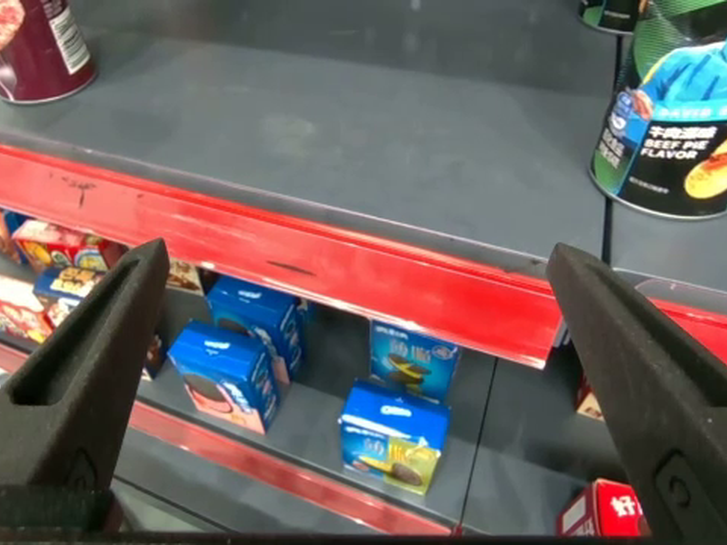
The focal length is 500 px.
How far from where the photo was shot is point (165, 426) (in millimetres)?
623

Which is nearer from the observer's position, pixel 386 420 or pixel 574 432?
pixel 386 420

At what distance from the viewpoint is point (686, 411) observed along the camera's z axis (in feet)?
0.26

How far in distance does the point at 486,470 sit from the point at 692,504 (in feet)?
1.76

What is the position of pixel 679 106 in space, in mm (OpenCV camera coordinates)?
(123, -65, 201)

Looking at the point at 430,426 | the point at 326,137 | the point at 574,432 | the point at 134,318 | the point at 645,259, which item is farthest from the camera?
the point at 574,432

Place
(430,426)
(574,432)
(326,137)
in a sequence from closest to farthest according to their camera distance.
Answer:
1. (326,137)
2. (430,426)
3. (574,432)

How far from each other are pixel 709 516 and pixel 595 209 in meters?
0.19

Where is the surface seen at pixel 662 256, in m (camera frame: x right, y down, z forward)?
(0.128, -0.007, 0.221)

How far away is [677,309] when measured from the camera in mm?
211

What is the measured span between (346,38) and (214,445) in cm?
49.1

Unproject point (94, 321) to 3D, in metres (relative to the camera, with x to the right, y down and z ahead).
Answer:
(-0.051, 0.009, 0.089)

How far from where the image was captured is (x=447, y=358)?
513 mm

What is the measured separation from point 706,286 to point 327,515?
0.54 m

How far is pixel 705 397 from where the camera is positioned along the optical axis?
85 mm

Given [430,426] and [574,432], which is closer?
[430,426]

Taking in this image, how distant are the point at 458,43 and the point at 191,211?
0.725ft

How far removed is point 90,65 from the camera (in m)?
0.33

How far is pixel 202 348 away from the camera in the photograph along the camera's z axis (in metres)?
0.53

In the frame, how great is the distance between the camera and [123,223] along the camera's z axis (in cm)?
27.8

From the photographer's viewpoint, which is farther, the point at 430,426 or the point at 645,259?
the point at 430,426

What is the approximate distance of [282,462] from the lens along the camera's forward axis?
575mm

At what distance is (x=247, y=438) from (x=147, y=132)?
40.7 centimetres
